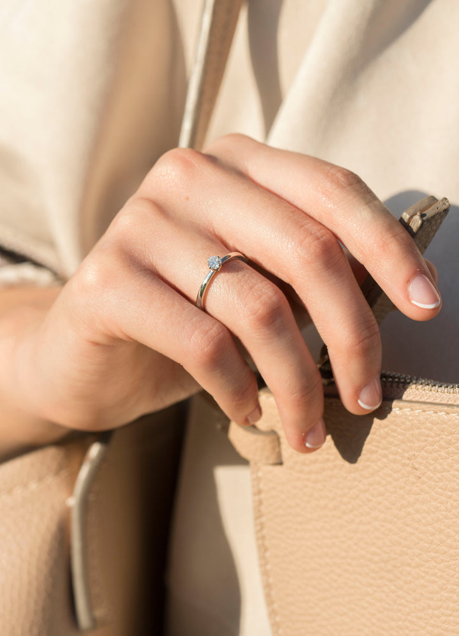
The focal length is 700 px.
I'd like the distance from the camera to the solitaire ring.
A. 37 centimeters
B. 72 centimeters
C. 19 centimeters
C
